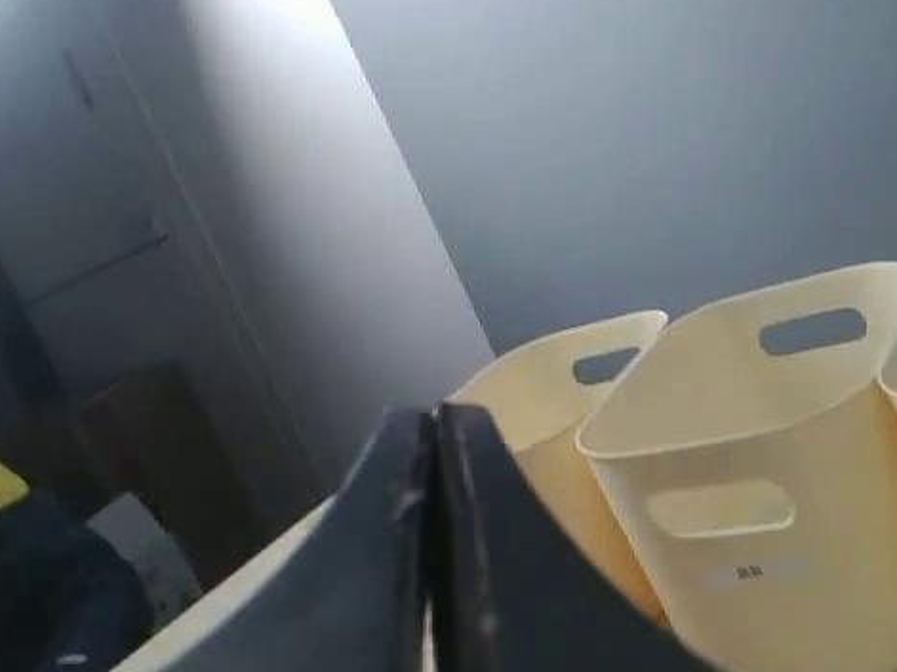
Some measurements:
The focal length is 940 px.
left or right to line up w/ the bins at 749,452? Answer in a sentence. Horizontally, the bins at 749,452 are offset from the gripper to the right.
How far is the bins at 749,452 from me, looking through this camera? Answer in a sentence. The estimated depth of the bins at 749,452 from the camera is 18.5 inches.
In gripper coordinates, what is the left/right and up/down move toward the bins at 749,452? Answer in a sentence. The sideways and vertical offset from the gripper's axis to the bins at 749,452 is 6.2 inches to the right and 7.9 inches down.
